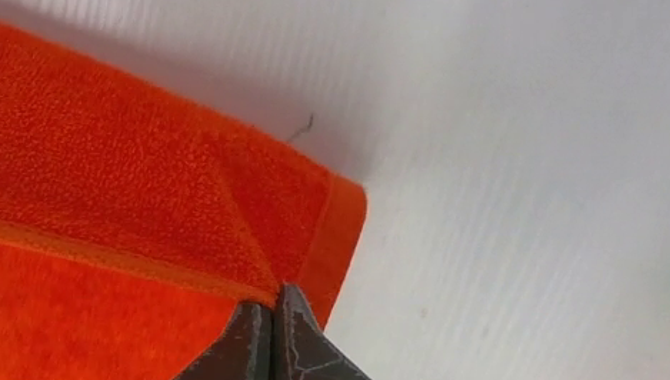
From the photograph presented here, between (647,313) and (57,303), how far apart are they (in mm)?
222

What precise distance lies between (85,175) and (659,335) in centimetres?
21.9

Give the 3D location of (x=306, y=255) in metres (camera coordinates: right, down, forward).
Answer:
(-0.009, 0.019, 0.180)

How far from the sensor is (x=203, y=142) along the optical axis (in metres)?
0.19

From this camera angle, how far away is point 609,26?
0.21 m

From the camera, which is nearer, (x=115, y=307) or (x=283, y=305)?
(x=283, y=305)

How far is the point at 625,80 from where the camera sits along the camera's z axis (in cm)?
21.9

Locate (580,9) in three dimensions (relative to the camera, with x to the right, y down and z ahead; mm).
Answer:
(79, -58, 212)

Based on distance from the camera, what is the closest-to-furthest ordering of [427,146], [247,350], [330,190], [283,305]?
[247,350], [283,305], [330,190], [427,146]

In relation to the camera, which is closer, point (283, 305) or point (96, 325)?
point (283, 305)

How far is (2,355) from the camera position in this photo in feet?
0.72

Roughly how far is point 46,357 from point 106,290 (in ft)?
0.12

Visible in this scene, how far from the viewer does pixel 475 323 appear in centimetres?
24.1

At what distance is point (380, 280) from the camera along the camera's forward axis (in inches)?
9.22

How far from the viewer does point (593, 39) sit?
0.704ft

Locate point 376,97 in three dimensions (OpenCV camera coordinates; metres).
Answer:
(0.014, -0.031, 0.215)

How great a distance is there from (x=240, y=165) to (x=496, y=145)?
0.298 feet

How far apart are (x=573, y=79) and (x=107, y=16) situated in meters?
0.16

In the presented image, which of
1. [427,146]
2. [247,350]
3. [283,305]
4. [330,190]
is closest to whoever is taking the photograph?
[247,350]

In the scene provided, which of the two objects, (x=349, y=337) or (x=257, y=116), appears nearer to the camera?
(x=257, y=116)

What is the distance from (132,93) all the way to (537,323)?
0.17 metres

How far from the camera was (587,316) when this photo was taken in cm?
24.3

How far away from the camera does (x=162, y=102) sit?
197mm
